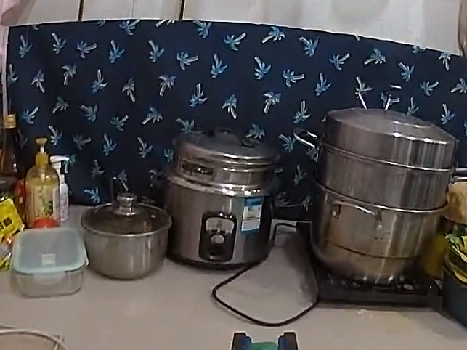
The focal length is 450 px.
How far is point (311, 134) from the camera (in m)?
1.129
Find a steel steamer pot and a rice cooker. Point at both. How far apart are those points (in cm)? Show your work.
Steel steamer pot: pixel (386, 165), depth ≈ 79.1 cm
Rice cooker: pixel (220, 181), depth ≈ 88.1 cm
Gap in the image plane ≈ 31.0 cm
Depth gap = 88.1 - 79.1 = 9.0 cm
Distance = √(gap in the image plane² + depth gap²) = √(31.0² + 9.0²) = 32.3 cm
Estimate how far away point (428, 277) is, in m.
0.938
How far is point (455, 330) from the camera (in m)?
0.836
